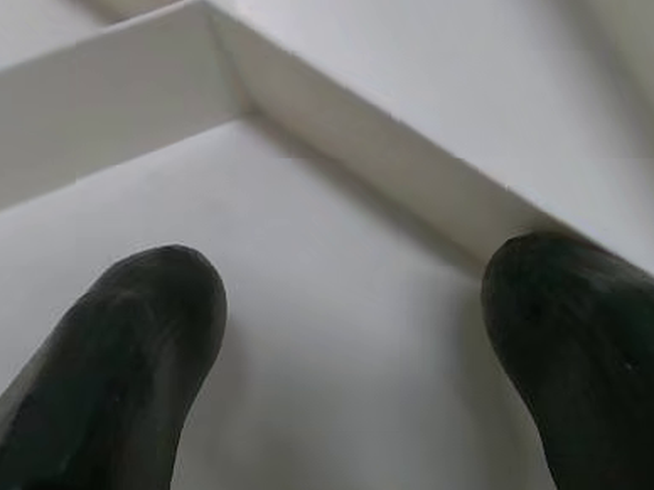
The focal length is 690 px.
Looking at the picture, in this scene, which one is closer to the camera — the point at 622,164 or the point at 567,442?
the point at 567,442

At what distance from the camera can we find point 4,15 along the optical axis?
16.3 centimetres

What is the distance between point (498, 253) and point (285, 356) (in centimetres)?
3.9

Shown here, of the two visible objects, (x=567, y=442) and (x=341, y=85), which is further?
(x=341, y=85)

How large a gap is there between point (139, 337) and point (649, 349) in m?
0.051

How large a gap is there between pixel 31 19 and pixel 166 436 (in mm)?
125

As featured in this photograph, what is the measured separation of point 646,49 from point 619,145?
0.017 metres

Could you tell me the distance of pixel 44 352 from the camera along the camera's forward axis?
0.069 m

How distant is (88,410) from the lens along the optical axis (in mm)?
61

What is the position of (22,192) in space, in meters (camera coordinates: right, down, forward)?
(-0.062, -0.011, 0.136)

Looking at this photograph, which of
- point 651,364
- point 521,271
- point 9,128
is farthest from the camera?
point 9,128

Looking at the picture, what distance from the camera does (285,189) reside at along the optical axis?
0.411ft

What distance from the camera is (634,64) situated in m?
0.118

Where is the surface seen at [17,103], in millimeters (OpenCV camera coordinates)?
(-57, -26, 122)

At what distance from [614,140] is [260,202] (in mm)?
62

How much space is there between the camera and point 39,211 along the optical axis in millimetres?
137

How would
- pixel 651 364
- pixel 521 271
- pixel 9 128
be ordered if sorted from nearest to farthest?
pixel 651 364 → pixel 521 271 → pixel 9 128

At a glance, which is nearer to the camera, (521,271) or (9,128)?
(521,271)

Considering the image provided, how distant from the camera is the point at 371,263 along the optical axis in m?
0.117

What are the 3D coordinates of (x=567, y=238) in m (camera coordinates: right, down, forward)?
(0.031, -0.001, 0.090)

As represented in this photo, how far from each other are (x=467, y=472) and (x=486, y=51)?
0.238ft

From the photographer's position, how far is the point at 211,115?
13.1cm

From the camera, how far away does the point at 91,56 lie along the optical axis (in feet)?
0.390
